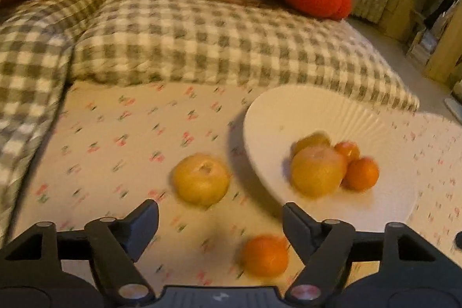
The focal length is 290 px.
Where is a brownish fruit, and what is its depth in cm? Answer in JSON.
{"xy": [317, 169], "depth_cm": 25.2}
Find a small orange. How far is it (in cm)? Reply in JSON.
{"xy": [264, 254], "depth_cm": 21.4}
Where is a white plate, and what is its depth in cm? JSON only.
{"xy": [284, 114], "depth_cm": 33.7}
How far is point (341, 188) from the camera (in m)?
0.301
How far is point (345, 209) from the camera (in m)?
0.269
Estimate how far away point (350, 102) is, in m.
0.365
